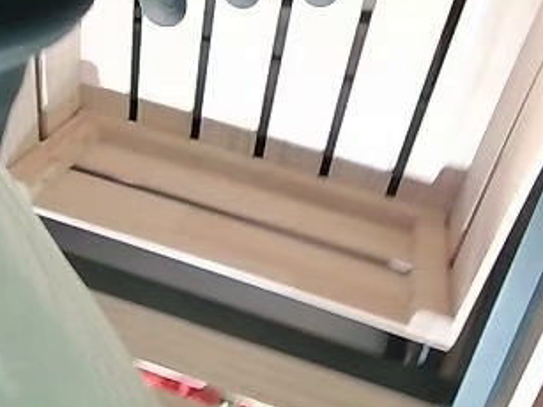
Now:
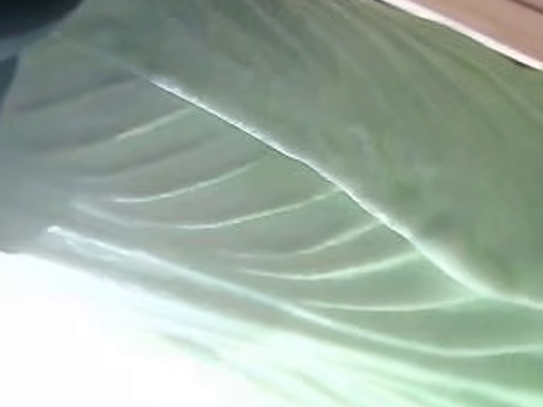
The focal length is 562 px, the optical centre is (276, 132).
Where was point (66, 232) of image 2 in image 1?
out of view
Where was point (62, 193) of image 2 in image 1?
out of view
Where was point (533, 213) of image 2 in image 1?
out of view
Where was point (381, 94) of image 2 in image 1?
out of view
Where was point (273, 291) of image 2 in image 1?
out of view
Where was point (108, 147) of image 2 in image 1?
out of view
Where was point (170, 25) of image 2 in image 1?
out of view
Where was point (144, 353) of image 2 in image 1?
out of view
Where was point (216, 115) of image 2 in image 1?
out of view
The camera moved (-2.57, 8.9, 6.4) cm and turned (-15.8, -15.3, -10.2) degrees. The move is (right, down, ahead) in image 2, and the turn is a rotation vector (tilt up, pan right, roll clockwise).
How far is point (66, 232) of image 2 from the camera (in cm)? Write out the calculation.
Match in image 1: out of view, so can't triangulate
Depth ≈ 10.0 cm
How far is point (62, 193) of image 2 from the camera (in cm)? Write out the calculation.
Match in image 1: out of view, so can't triangulate
Depth ≈ 9.7 cm
